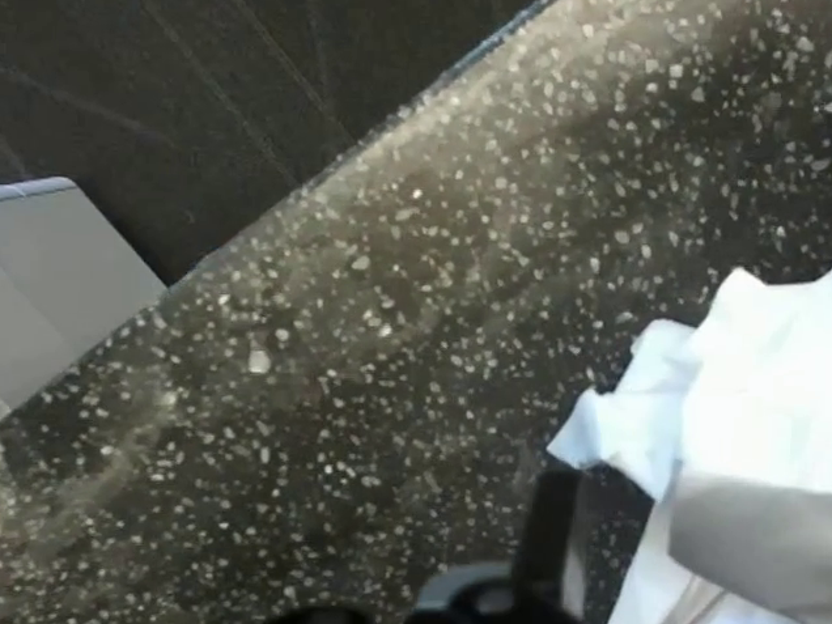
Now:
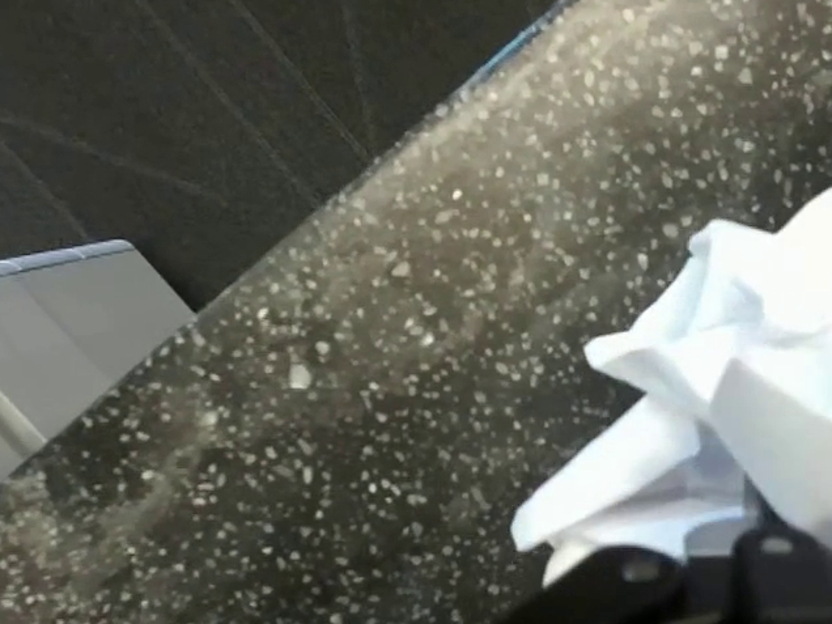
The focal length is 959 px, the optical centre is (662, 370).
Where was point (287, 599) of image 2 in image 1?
[242, 572]
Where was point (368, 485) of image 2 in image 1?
[324, 467]
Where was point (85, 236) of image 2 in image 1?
[24, 171]
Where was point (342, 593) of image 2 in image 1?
[296, 567]
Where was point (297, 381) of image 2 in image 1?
[256, 365]
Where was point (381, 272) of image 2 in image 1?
[341, 265]
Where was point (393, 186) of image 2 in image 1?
[355, 182]
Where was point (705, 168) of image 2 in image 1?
[657, 179]
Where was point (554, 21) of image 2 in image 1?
[515, 32]
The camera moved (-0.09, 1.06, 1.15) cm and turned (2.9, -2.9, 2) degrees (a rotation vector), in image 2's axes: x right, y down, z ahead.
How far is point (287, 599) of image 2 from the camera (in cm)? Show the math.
Same point in image 1: (242, 572)
Lens distortion: small
With the camera's turn undone = (242, 572) rotated by (-2.9, 2.9, -2) degrees = (302, 632)
Parallax in y = 632 - 599 = 33 px
Pixels from centre = 632 - 370 = 262 px
Depth = (focal length × move down - pixels from centre × move ahead) / parallax = (959 × 1.06 - 262 × 1.15) / 33 = (1016.54 - 301.3) / 33 = 715.24 / 33 = 21.7 cm
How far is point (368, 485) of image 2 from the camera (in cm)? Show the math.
Same point in image 1: (324, 467)
Lens distortion: small
With the camera's turn undone = (324, 467) rotated by (-2.9, 2.9, -2) degrees = (380, 525)
Parallax in y = 525 - 485 = 40 px
Pixels from centre = 525 - 370 = 155 px
Depth = (focal length × move down - pixels from centre × move ahead) / parallax = (959 × 1.06 - 155 × 1.15) / 40 = (1016.54 - 178.25) / 40 = 838.29 / 40 = 21.0 cm
